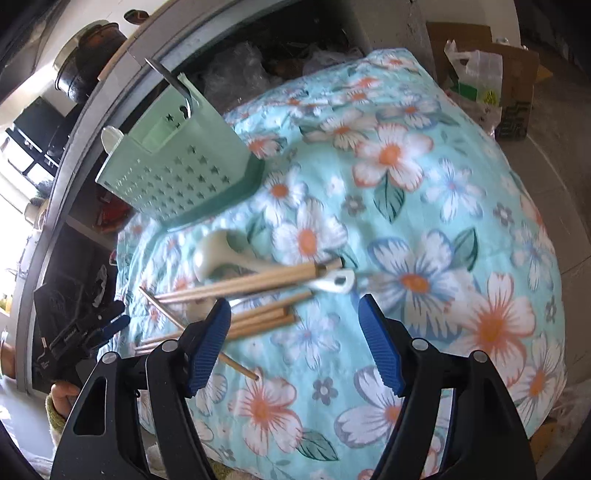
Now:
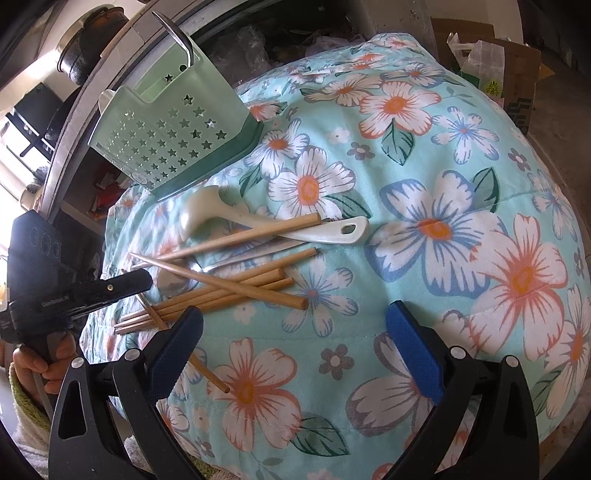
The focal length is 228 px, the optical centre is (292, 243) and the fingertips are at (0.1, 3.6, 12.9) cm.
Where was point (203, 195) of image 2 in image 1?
[214, 241]
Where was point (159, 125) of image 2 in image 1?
[165, 171]
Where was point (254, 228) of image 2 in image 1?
[260, 273]
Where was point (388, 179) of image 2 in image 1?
[376, 234]
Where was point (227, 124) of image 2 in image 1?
[230, 170]
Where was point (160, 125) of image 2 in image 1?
[167, 171]
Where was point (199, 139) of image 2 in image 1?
[205, 183]
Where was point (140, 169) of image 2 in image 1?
[149, 205]
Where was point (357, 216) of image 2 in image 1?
[348, 269]
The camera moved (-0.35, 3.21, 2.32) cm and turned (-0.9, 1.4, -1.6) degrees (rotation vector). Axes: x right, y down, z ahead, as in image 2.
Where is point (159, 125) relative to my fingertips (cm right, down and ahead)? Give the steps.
Same point in image 1: (165, 171)
Lens distortion: too large to triangulate
Depth ≈ 16.6 cm
Right of the camera ≈ -12.6 cm
Down from the camera ≈ -11.2 cm
From the fingertips = (right, down, depth) - fingertips = (-12.6, -11.2, 16.6) - (0.1, 3.6, 12.9) = (-12.7, -14.8, 3.7) cm
Between the fingers? no
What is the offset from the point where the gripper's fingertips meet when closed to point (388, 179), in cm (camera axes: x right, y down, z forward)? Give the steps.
Same point in image 1: (376, 234)
Lens distortion: too large to triangulate
Depth ≈ 11.9 cm
Right of the camera ≈ 5.5 cm
Down from the camera ≈ -3.7 cm
From the fingertips = (right, down, depth) - fingertips = (5.5, -3.7, 11.9) - (0.1, 3.6, 12.9) = (5.4, -7.3, -1.0) cm
Between the fingers? no
